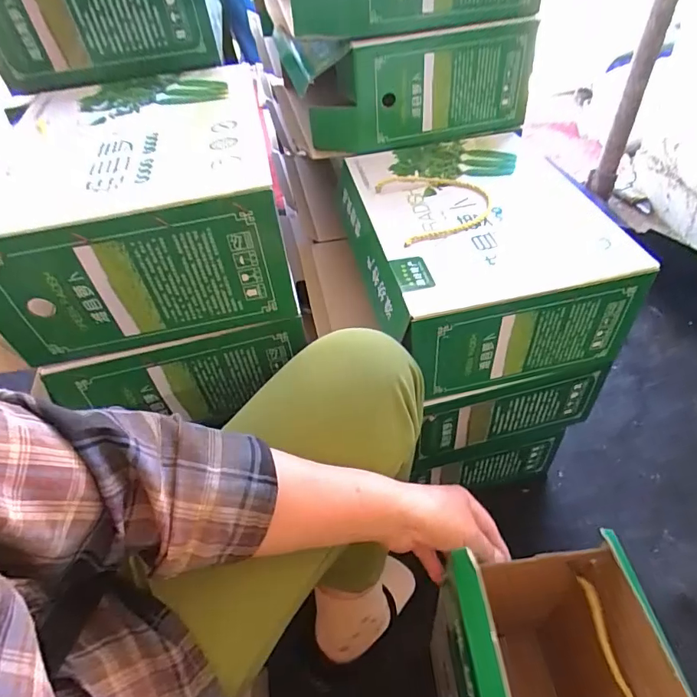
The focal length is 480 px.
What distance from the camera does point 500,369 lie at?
1.802 ft

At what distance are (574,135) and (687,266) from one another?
97.3 cm

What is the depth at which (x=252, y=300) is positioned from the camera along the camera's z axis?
1.473 ft

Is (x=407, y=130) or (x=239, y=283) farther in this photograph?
(x=407, y=130)

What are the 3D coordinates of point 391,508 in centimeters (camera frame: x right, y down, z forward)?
(3.4, 12.6, 37.5)

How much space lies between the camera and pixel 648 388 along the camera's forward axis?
2.923 ft

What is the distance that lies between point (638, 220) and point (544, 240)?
0.97m

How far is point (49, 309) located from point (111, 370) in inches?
3.41

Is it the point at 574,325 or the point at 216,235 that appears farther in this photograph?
the point at 574,325

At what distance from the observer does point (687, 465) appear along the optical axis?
783 mm

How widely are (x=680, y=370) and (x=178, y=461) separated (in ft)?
3.15

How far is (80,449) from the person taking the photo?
10.18 inches

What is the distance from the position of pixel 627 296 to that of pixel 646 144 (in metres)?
1.08

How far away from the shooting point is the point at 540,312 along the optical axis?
49.3 cm

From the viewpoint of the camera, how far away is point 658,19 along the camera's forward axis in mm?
994

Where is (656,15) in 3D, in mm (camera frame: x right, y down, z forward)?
(639, -690, 985)

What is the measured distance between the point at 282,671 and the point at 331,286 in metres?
0.59

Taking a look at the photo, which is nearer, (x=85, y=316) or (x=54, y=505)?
(x=54, y=505)

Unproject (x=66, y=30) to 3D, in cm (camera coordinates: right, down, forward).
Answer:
(-33.4, -37.6, 56.2)

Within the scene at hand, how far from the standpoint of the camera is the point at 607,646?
39.2 centimetres

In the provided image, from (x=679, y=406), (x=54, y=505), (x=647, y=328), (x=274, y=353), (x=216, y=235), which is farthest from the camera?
(x=647, y=328)

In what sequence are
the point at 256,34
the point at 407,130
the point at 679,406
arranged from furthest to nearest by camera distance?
the point at 256,34 → the point at 679,406 → the point at 407,130

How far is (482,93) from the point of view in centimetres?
71.0
